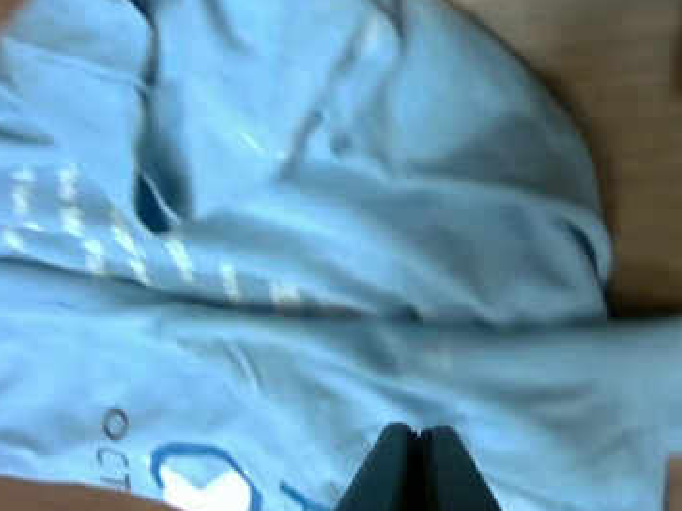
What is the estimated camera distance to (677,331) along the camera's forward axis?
208 mm

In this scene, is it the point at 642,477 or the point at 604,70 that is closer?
the point at 604,70

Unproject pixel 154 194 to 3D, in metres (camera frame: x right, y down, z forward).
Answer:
(-0.069, -0.023, 0.244)

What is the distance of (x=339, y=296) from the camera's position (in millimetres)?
239

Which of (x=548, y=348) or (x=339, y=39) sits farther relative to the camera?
(x=548, y=348)

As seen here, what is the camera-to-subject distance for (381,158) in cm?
21.6

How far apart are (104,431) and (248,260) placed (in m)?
0.124

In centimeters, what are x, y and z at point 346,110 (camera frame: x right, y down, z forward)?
(0.2, -4.9, 21.1)

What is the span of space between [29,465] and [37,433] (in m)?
0.021

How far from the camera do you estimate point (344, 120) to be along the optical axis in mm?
213

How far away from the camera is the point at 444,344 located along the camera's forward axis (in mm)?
230

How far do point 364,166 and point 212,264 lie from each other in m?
0.075

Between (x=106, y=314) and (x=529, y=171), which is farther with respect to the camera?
(x=106, y=314)

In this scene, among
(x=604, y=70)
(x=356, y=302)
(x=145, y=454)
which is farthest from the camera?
(x=145, y=454)

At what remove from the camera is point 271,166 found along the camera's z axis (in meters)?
0.225

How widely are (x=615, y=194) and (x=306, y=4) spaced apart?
123 millimetres

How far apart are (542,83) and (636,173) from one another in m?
0.045

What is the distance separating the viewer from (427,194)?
217 millimetres

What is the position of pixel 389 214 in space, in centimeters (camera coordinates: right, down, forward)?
(1.8, -1.5, 22.3)

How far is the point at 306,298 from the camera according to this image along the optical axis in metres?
0.246

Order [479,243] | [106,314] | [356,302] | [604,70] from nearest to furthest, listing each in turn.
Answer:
1. [604,70]
2. [479,243]
3. [356,302]
4. [106,314]

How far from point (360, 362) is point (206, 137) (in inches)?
3.95

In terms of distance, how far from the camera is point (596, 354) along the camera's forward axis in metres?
0.214
